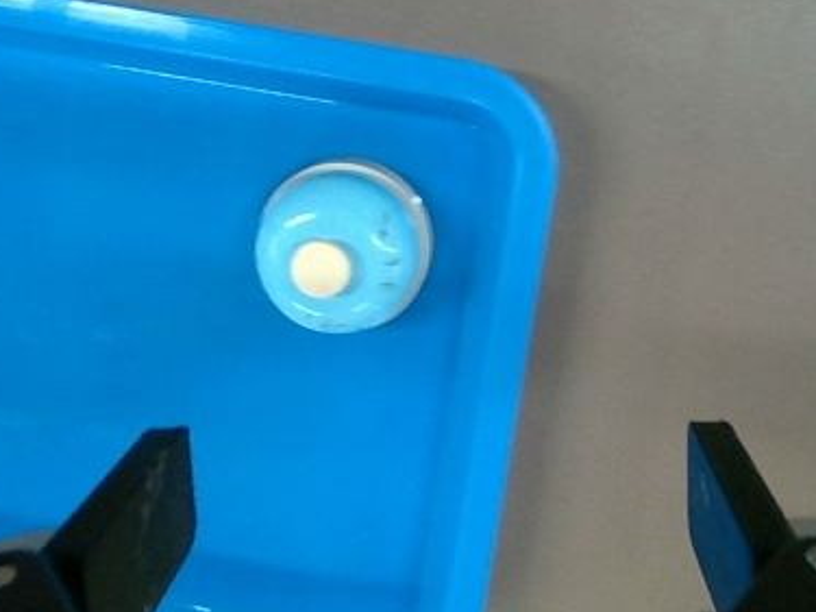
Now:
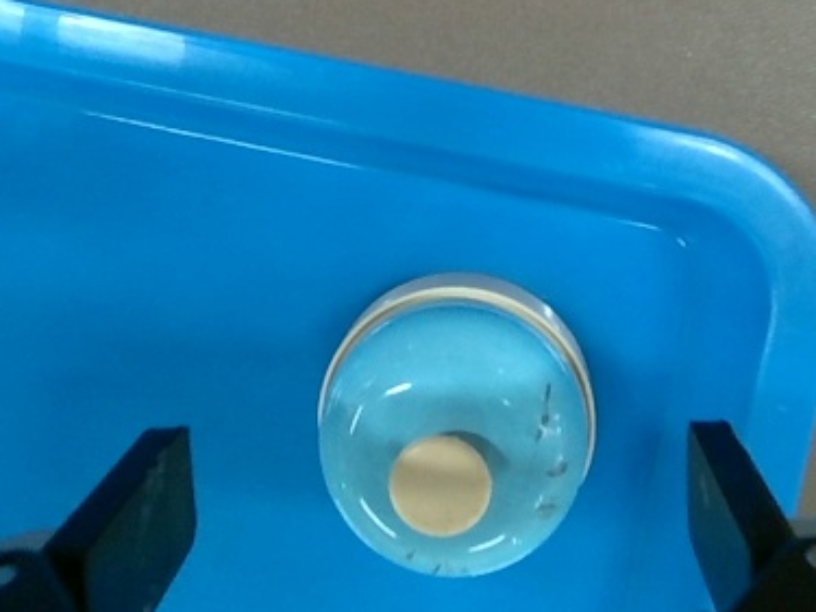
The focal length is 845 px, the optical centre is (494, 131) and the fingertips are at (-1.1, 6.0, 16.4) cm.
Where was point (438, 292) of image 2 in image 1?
[326, 168]
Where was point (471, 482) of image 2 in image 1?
[338, 266]
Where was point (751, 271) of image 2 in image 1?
[508, 146]
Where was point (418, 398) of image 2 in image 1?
[308, 224]
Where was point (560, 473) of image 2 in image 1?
[394, 264]
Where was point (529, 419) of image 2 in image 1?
[374, 232]
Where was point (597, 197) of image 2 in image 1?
[419, 104]
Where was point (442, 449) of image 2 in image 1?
[322, 249]
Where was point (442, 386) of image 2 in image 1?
[322, 217]
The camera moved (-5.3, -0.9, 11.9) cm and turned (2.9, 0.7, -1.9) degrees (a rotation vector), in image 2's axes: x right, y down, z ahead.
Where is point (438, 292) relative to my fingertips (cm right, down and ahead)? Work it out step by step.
Match in image 1: (326, 168)
Lens distortion: small
With the camera's turn undone = (326, 168) rotated by (-2.9, -0.7, 1.9) degrees = (313, 205)
Parallax in x = 313 - 438 = -125 px
Pixels from centre = 313 - 494 = -181 px
Depth = (focal length · move right - pixels from centre · move ahead) / parallax = (845 · (-5.3) - (-181) · 11.9) / (-125) = (-4478.5 - (-2153.9)) / (-125) = -2324.6 / (-125) = 18.6 cm
Right of the camera = (x - centre x) · depth / focal length = (438 - 494) · 18.6 / 845 = -1.2 cm
Down from the camera = (y - centre y) · depth / focal length = (292 - 131) · 18.6 / 845 = 3.5 cm
Offset = (right, down, depth) - fingertips = (-1.2, 3.5, 18.6) - (-1.1, 6.0, 16.4) = (-0.1, -2.5, 2.2) cm
Would the fingertips close on that exact spot? no
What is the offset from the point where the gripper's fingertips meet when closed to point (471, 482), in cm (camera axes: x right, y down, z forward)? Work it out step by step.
Match in image 1: (338, 266)
Lens distortion: small
With the camera's turn undone = (338, 266) rotated by (-2.9, -0.7, 1.9) degrees = (321, 305)
Parallax in y = 305 - 482 = -177 px
Pixels from centre = 305 - 131 = 174 px
Depth = (focal length · move down - pixels from centre · move ahead) / parallax = (845 · (-0.9) - 174 · 11.9) / (-177) = (-760.5 - 2070.6) / (-177) = -2831.1 / (-177) = 16.0 cm
Right of the camera = (x - centre x) · depth / focal length = (471 - 494) · 16.0 / 845 = -0.4 cm
Down from the camera = (y - centre y) · depth / focal length = (482 - 131) · 16.0 / 845 = 6.6 cm
Offset = (right, down, depth) - fingertips = (-0.4, 6.6, 16.0) - (-1.1, 6.0, 16.4) = (0.7, 0.6, -0.4) cm
Would the fingertips close on that exact spot? yes
